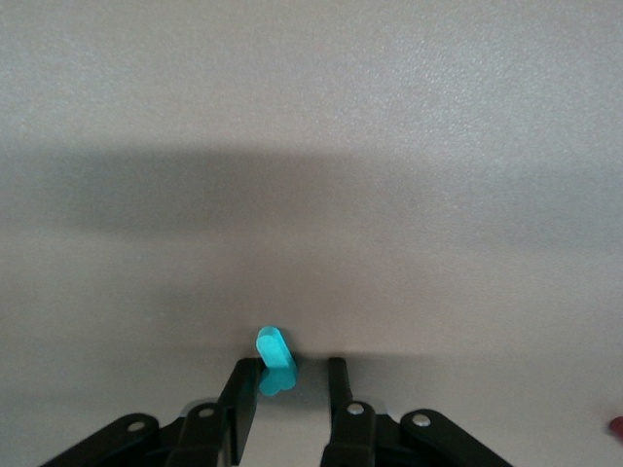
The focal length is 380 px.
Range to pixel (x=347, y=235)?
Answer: Around 14.2 centimetres
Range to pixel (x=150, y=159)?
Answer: Around 13.5 centimetres
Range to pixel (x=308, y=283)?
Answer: Around 14.6 centimetres
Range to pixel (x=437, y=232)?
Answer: Around 14.1 centimetres
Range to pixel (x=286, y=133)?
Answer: Around 13.3 centimetres
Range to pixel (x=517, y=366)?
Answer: Around 15.5 centimetres
